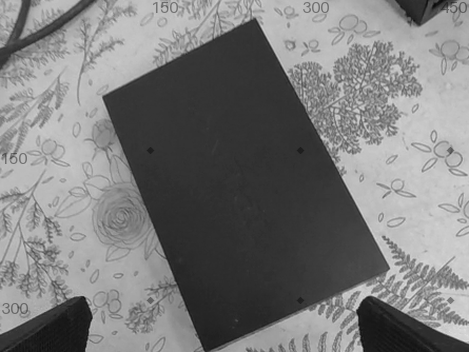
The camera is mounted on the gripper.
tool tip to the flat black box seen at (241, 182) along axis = 96 mm.
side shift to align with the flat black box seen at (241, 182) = 7 mm to the right.
